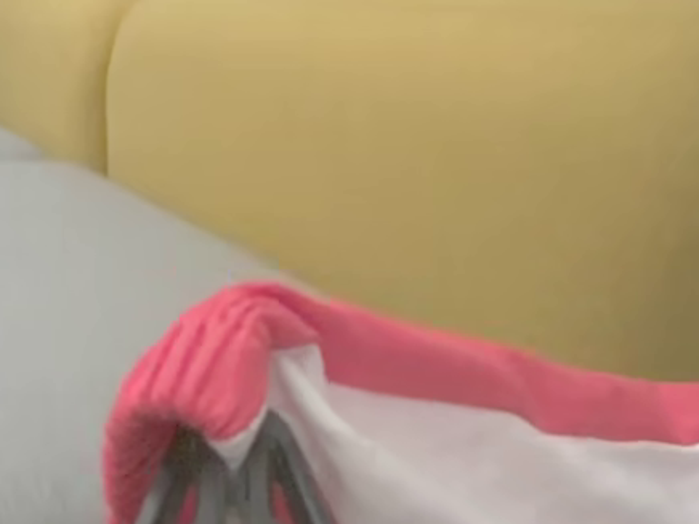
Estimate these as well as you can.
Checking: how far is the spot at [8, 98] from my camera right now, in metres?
Roughly 1.898 m.
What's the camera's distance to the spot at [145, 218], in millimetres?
Roughly 1060 mm.
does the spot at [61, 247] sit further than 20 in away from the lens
Yes.
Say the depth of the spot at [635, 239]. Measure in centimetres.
Roughly 65.7 cm.
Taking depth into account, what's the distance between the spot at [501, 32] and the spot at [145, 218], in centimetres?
Roughly 52.4 cm.
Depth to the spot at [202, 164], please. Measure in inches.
Roughly 46.7 in.
